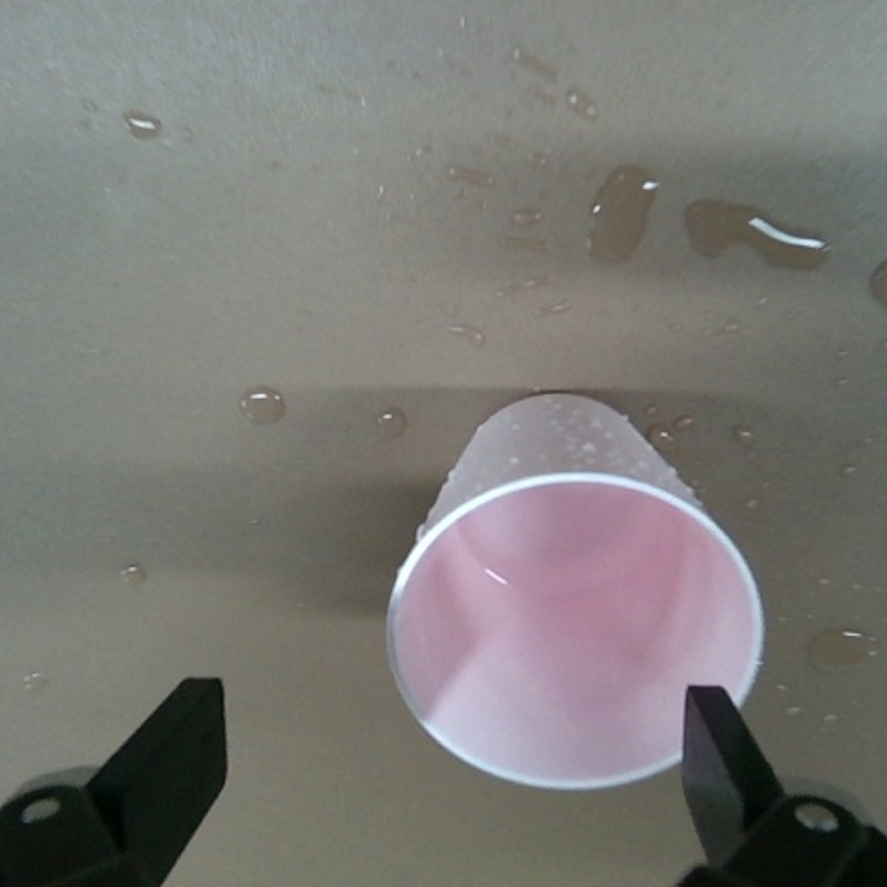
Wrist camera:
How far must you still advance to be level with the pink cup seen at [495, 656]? approximately 1.5 inches
